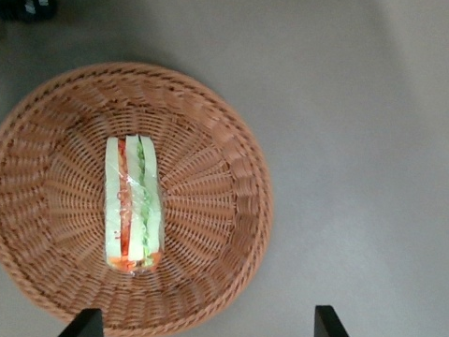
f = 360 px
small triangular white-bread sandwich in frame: 1
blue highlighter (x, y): not found
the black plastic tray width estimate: not in frame
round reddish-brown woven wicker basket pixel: (x=227, y=242)
